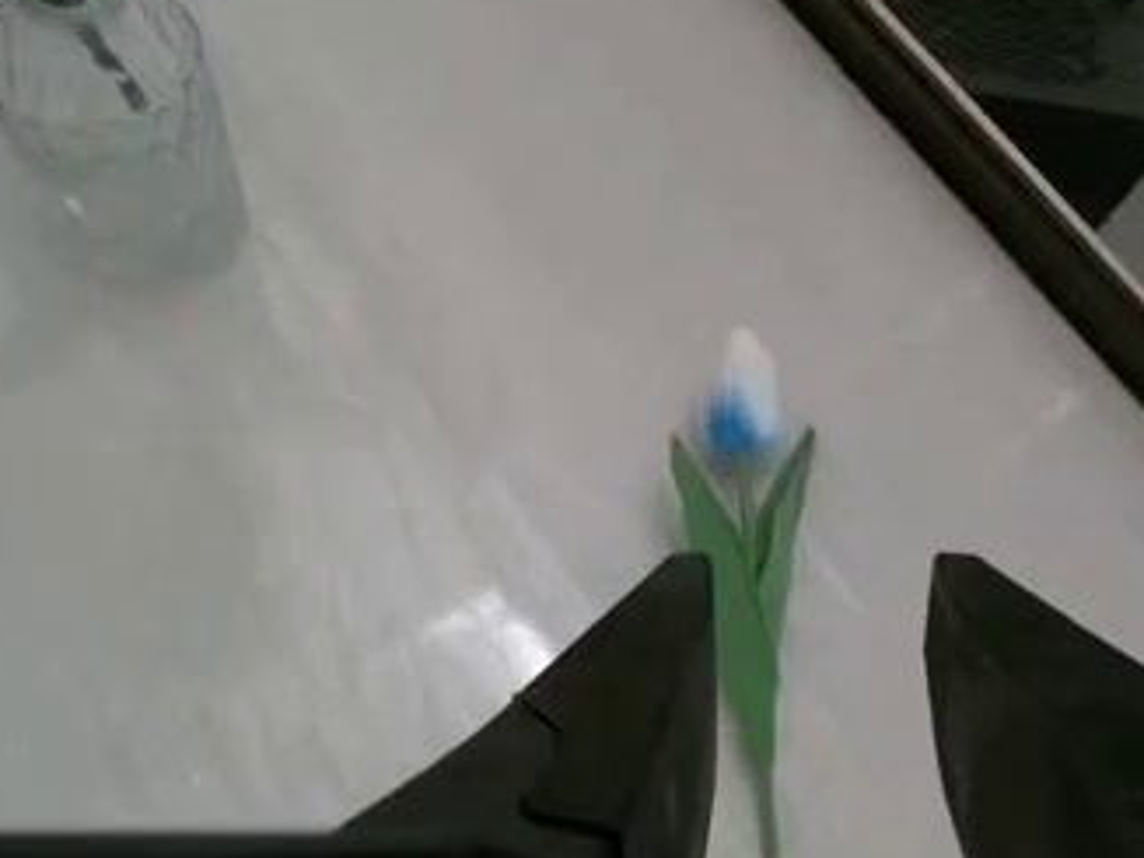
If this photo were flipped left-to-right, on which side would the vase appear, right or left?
right

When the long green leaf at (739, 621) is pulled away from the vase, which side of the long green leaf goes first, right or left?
right

